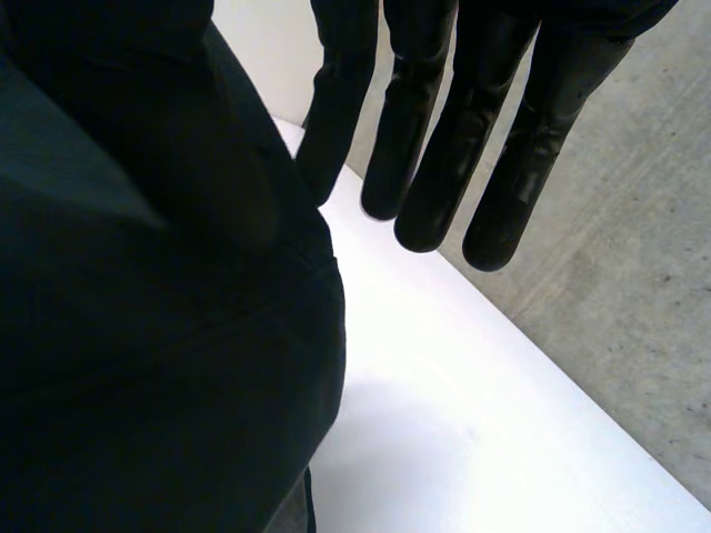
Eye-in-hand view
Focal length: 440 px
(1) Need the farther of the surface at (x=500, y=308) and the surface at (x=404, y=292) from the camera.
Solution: the surface at (x=500, y=308)
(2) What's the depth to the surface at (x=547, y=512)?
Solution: 302 mm
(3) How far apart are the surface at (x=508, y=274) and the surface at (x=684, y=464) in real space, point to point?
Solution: 268 mm
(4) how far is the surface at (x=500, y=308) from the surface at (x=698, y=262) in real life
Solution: 218 mm
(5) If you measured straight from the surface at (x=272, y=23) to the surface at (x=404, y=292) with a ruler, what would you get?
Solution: 530 mm
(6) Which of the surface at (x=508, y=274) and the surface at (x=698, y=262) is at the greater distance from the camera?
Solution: the surface at (x=508, y=274)
